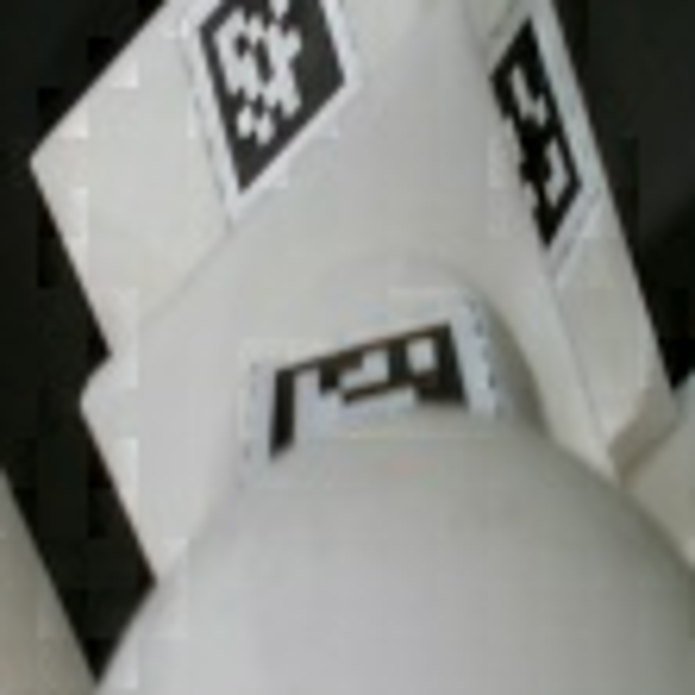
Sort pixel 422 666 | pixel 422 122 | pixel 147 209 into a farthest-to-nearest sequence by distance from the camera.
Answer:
pixel 147 209
pixel 422 122
pixel 422 666

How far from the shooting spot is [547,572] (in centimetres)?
6.1

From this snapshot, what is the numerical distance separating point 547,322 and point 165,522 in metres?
0.051

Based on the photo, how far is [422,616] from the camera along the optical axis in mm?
59

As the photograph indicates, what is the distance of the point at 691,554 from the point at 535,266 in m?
0.060

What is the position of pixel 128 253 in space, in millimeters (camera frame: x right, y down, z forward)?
(-38, -9, 172)

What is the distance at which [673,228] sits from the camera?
188 mm

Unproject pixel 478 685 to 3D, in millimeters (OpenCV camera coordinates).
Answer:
(8, 11, 56)

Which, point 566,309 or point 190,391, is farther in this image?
point 566,309

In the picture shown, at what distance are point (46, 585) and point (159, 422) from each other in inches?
3.02

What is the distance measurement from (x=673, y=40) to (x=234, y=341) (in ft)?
0.323

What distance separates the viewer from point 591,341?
0.579 feet

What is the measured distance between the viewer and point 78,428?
19.1 centimetres

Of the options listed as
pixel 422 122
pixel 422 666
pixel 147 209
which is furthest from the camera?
pixel 147 209

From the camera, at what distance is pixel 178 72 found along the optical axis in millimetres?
169

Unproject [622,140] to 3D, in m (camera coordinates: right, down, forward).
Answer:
(0.051, -0.022, 0.185)

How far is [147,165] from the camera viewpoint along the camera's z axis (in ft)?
0.557

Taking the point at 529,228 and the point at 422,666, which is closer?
the point at 422,666

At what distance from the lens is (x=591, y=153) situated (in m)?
0.177

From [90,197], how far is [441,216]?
7.6 centimetres

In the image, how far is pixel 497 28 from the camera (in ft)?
0.546

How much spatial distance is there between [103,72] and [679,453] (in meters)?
0.112

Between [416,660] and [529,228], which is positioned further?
[529,228]
